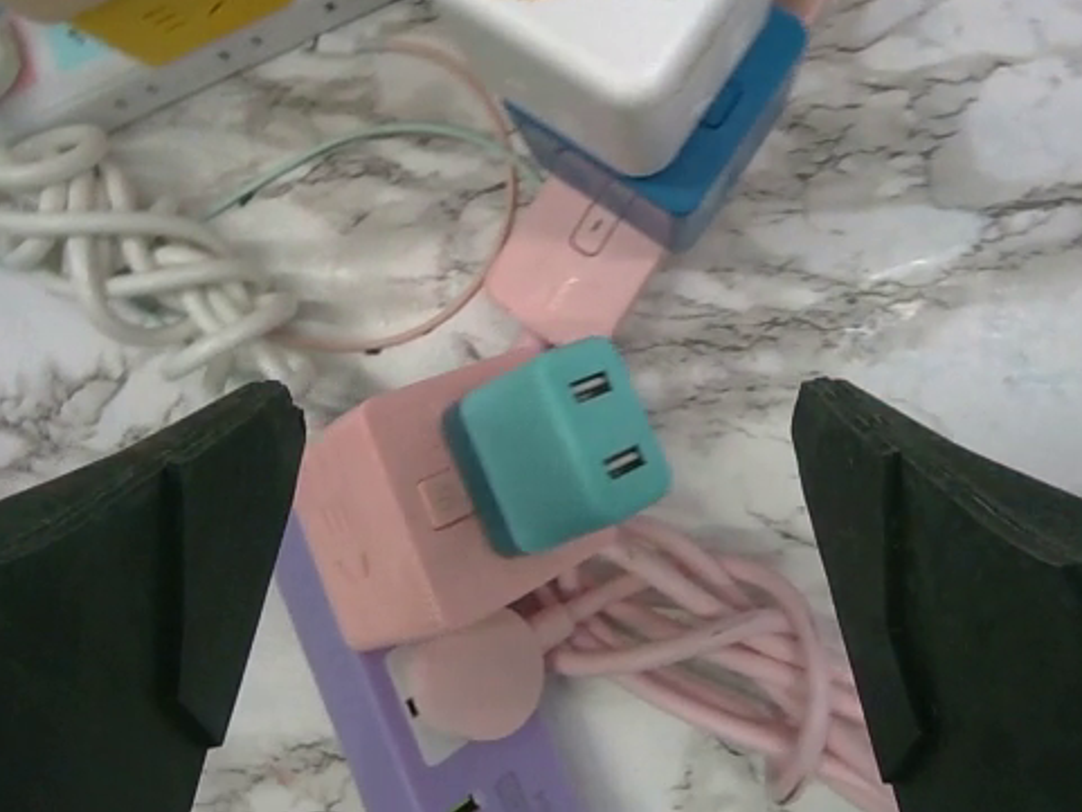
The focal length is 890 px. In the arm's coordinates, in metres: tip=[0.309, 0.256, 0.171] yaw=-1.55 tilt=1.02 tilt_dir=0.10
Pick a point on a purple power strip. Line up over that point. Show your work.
Purple power strip: at (514, 777)
Where the gripper would land: (581, 404)
Gap right in the picture: about -0.033 m
Gap up in the picture: about -0.109 m
Picture right, in the arm's axes = (cos(yaw), sin(yaw)) = (cos(-1.55), sin(-1.55)) = (0.021, -1.000)
Picture up, in the arm's axes = (-sin(yaw), cos(yaw)) = (1.000, 0.021)
Move = gap right * picture right + gap up * picture up = -0.033 * (0.021, -1.000) + (-0.109) * (1.000, 0.021) = (-0.110, 0.031) m
New position = tip + move = (0.309, 0.256) + (-0.110, 0.031) = (0.199, 0.287) m
Distance to move = sqrt((-0.110)^2 + 0.031^2) = 0.114 m
Lined up already (within 0.02 m)? 0.114 >= 0.02, so no
